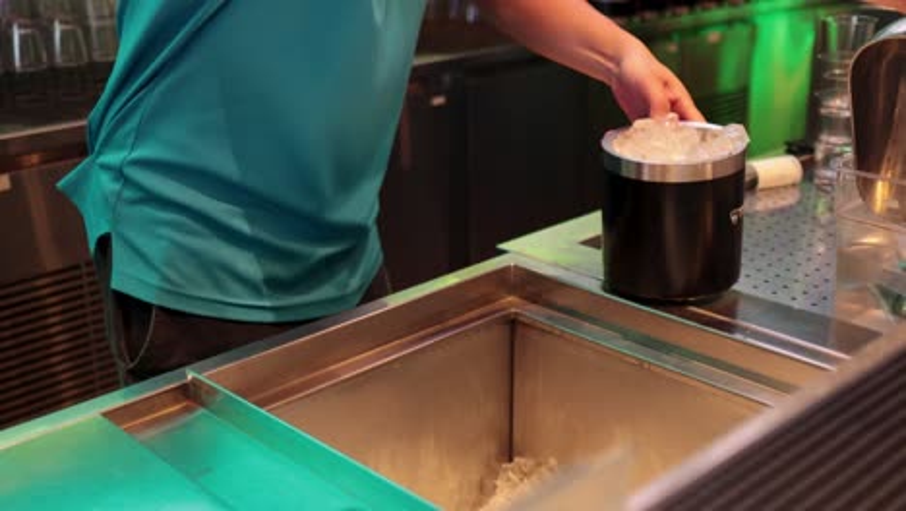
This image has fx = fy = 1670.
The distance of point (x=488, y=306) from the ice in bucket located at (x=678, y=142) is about 0.28m.
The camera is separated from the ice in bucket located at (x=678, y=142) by 1.82m.
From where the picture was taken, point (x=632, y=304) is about 1.82m away.
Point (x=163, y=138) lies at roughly 1.84m from the camera.
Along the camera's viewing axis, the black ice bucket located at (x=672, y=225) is 1.79m out.
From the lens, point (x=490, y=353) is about 1.87m away.
